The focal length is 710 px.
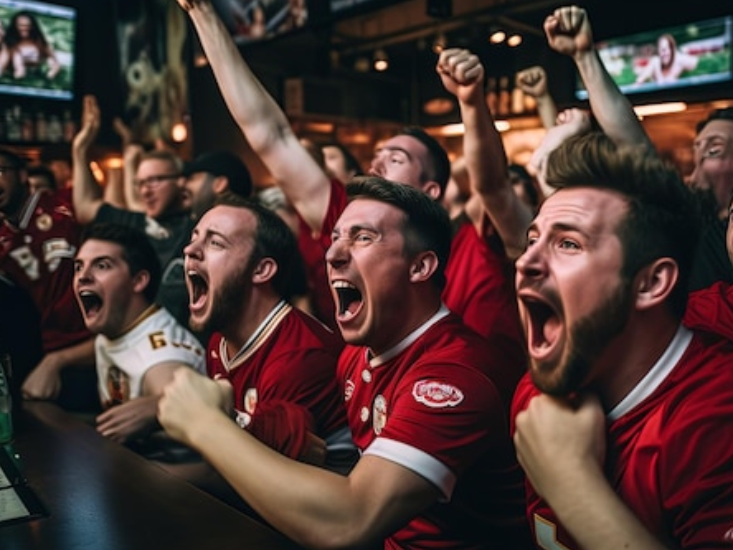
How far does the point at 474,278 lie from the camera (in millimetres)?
2540

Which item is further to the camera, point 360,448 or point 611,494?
point 360,448

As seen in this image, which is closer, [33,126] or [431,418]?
[431,418]

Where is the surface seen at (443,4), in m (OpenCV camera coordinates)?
(0.41, -1.43, 3.73)

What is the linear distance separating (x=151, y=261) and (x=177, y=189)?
3.39 feet

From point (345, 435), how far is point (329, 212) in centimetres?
78

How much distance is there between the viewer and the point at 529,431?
1.15m

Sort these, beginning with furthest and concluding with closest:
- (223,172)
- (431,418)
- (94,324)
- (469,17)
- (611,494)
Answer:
(469,17), (223,172), (94,324), (431,418), (611,494)

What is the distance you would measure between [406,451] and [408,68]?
8.05 m

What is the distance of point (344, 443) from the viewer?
2048mm

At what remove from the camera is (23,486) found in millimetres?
1707

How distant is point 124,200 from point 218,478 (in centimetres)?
375

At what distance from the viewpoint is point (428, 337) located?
1.70 metres

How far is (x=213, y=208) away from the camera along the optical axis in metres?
2.18

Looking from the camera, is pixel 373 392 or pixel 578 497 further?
pixel 373 392

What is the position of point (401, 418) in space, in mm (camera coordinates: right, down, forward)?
(71, 284, 1405)

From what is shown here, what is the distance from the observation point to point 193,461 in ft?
7.56

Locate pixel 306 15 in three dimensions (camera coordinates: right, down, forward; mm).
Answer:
(-324, -1408, 3872)

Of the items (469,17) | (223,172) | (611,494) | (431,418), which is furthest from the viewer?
(469,17)

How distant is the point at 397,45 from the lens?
806cm

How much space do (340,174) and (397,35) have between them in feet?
10.6

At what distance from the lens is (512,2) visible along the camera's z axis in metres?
5.93

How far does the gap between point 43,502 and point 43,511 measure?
0.21 feet
